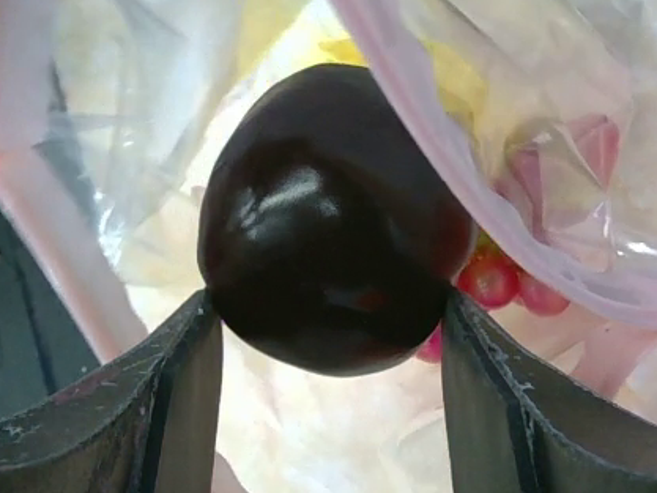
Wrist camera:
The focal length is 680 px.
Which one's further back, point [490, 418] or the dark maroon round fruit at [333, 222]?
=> the dark maroon round fruit at [333, 222]
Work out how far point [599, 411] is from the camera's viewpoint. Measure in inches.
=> 3 inches
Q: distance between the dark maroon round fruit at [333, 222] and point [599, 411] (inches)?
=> 2 inches
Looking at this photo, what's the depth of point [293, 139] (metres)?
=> 0.12 metres
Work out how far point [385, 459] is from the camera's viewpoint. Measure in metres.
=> 0.38 metres
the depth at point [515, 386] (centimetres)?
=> 9 centimetres
